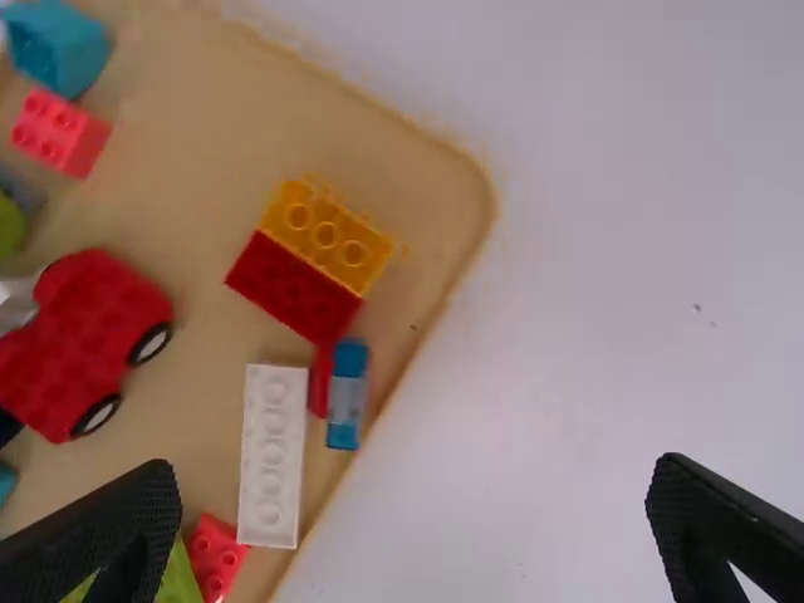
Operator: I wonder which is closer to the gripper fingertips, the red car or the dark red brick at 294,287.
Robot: The dark red brick
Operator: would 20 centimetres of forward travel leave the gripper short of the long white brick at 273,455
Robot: No
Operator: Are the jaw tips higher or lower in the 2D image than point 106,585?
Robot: Higher
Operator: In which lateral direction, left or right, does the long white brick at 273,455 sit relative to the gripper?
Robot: Left
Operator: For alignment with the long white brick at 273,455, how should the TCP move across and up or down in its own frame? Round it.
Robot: 7 centimetres left; 11 centimetres down
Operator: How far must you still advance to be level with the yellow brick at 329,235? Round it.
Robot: Around 17 centimetres
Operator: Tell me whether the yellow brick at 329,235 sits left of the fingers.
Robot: Yes
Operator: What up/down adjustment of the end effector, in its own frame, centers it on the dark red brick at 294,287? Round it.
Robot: 3 centimetres down
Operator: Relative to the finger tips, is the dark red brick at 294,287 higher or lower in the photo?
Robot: Higher
